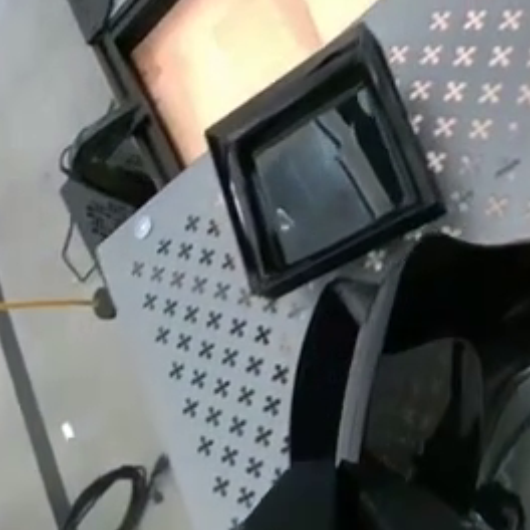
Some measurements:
**Would a 1 inch slot accommodate the glossy black mini plate widthwise?**
no

